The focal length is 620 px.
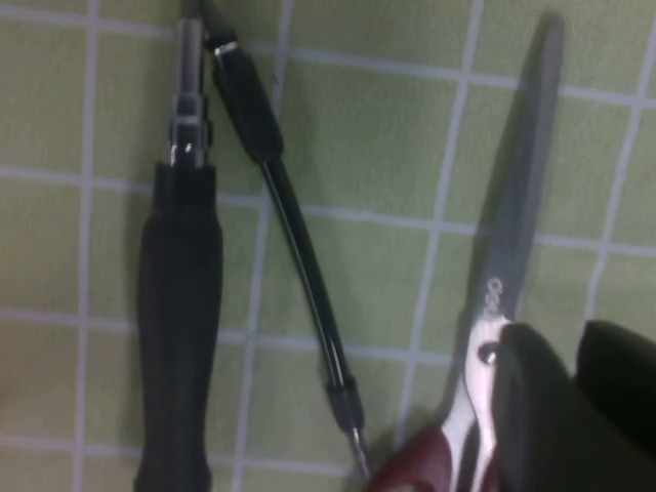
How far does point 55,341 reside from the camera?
19.4cm

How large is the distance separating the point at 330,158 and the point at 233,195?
3.1 cm

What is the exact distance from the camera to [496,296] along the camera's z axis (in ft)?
0.632

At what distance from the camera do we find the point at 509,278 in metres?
0.192

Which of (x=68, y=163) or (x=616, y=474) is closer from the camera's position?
(x=616, y=474)

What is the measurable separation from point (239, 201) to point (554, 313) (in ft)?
0.340

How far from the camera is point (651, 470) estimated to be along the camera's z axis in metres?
0.068

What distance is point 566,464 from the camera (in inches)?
2.77

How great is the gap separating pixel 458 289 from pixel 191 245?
0.084 meters

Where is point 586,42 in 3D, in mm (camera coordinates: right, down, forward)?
(75, -62, 179)

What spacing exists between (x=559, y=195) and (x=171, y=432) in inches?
5.18

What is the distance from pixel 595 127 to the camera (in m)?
0.184

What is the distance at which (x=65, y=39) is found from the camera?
6.87 inches

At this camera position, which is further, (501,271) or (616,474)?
(501,271)

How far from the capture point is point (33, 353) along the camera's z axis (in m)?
0.194

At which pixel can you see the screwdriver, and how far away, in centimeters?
[179,309], 16.5 centimeters

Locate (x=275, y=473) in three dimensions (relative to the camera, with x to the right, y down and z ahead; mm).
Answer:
(-17, 70, 206)
